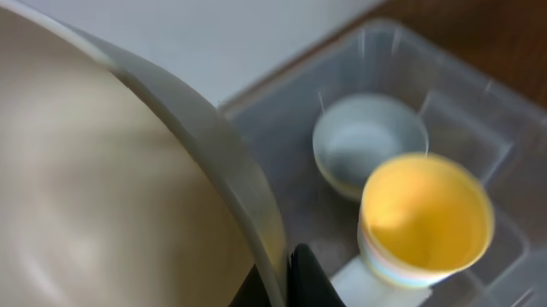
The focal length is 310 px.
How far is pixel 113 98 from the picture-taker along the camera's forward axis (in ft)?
0.39

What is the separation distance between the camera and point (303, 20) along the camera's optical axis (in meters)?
0.48

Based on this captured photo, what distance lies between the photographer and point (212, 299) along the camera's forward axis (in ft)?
0.44

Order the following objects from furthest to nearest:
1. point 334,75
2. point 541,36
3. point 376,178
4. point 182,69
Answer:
1. point 541,36
2. point 182,69
3. point 334,75
4. point 376,178

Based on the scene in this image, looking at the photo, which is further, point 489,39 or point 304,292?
point 489,39

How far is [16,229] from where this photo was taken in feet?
0.44

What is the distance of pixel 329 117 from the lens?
0.37 metres

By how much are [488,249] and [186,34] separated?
1.371 ft

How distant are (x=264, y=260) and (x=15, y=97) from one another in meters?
0.12

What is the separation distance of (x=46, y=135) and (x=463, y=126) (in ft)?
1.07

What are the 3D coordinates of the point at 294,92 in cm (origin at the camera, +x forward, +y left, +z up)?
(33.3, -2.3, 6.7)

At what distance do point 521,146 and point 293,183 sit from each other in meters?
0.24

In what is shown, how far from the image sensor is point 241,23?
1.351 feet

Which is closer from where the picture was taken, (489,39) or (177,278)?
(177,278)

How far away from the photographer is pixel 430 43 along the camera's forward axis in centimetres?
48.2

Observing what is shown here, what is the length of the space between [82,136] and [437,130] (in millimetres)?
322

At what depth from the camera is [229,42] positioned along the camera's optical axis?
421 millimetres

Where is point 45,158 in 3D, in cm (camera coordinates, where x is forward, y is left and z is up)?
(13.1, 9.7, -0.2)

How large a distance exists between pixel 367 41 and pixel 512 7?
13.92 inches

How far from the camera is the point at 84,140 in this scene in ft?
0.42

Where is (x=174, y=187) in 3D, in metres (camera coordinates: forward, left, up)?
(0.131, 0.042, -0.014)

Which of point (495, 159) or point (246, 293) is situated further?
point (495, 159)

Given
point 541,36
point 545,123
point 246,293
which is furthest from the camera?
point 541,36
